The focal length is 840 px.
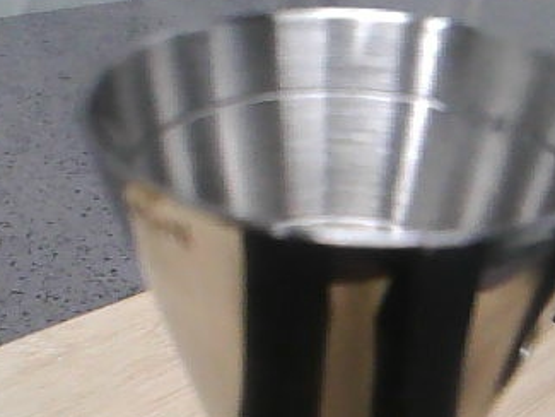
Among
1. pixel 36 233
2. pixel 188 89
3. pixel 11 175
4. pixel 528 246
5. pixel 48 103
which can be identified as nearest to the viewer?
pixel 528 246

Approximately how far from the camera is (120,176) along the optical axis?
0.219 feet

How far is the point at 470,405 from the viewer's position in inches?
2.83

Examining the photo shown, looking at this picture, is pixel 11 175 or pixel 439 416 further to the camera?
pixel 11 175

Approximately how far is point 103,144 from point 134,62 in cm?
1.6

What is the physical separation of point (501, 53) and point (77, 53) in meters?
0.459

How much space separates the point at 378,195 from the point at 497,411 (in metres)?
0.168

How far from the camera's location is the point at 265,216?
110 mm

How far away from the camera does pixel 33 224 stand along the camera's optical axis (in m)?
0.361

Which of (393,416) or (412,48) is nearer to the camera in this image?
(393,416)

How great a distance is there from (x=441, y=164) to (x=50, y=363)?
0.611 feet

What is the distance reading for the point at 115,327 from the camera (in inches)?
10.97

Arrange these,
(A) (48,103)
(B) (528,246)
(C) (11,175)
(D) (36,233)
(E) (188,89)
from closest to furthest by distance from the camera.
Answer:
(B) (528,246), (E) (188,89), (D) (36,233), (C) (11,175), (A) (48,103)

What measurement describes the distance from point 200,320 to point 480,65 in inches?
2.15

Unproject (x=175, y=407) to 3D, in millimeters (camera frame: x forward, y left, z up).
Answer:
(249, 30, -59)

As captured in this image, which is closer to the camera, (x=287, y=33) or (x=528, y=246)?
(x=528, y=246)

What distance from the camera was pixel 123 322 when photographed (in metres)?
0.281

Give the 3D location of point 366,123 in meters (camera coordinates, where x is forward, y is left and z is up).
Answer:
(0.109, -0.011, 0.011)

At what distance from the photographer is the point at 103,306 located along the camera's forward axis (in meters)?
0.316

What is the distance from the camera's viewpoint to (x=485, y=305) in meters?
0.061

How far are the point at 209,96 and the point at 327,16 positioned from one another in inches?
0.72

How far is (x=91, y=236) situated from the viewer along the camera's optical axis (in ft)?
1.166

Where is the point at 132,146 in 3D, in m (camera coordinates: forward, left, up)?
(0.090, 0.015, 0.006)
